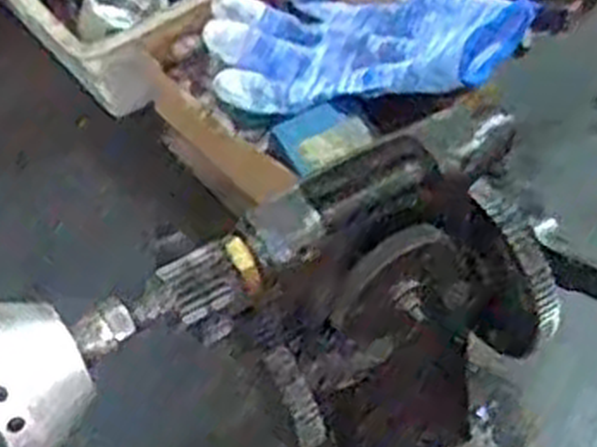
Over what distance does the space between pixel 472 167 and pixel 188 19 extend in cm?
27.0

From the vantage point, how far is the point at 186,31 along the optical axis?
583mm

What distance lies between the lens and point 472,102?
542mm

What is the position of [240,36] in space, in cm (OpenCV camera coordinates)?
(-3.3, -10.2, 58.3)

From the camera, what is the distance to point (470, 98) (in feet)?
1.770

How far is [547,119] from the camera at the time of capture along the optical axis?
0.589 meters

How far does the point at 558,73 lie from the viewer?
2.016ft

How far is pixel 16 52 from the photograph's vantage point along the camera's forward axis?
66.0 centimetres

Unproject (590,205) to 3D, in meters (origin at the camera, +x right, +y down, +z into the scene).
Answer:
(0.158, -0.009, 0.571)

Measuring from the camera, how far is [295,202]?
0.338 meters

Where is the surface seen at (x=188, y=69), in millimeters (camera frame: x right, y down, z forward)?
(-63, -86, 593)

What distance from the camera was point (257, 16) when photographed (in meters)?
0.584

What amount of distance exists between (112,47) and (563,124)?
254mm

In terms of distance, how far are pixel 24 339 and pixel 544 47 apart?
42.2cm

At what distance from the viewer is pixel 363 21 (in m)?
0.595

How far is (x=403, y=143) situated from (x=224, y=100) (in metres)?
0.244
